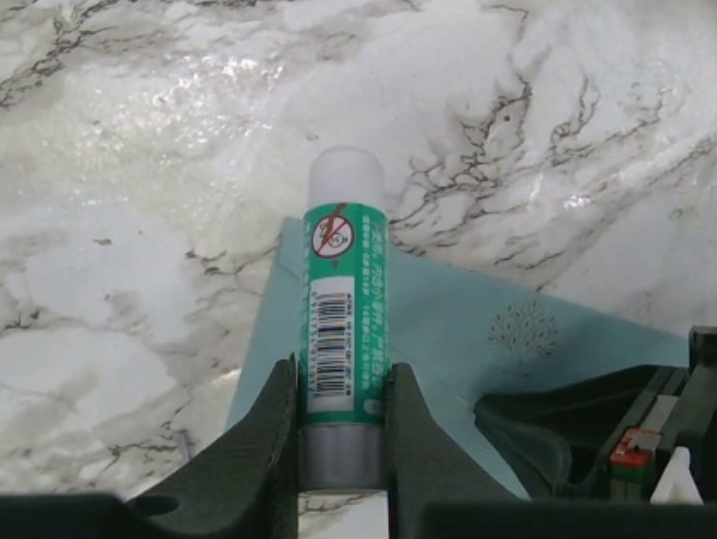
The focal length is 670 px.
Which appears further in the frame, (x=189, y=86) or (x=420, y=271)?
(x=420, y=271)

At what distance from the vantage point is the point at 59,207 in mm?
258

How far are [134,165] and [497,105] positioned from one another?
141mm

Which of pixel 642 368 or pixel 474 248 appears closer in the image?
pixel 642 368

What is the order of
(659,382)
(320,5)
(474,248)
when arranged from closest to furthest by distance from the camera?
(659,382) < (320,5) < (474,248)

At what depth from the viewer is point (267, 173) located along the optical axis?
261 millimetres

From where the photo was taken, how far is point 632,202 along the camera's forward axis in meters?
0.276

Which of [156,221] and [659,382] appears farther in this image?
[156,221]

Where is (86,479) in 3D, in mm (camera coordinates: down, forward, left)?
(90, 286, 116)

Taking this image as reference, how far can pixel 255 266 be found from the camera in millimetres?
270

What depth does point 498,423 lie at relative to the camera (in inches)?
10.11

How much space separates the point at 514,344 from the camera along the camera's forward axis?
28.7 centimetres

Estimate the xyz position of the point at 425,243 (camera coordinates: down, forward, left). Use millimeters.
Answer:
(-10, 273, -27)

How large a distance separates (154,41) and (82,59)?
2.6 cm

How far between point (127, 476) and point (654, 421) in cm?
21.5

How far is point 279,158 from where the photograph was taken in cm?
26.1

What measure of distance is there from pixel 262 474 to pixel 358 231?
0.067m

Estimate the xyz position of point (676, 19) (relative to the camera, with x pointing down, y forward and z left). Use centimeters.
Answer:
(-9.8, 26.0, -12.5)

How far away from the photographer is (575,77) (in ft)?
0.860

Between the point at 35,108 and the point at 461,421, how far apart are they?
211mm

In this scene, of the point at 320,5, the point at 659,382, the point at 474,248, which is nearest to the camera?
the point at 659,382

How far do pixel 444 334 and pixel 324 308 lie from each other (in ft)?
0.505

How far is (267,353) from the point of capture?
27.9 centimetres
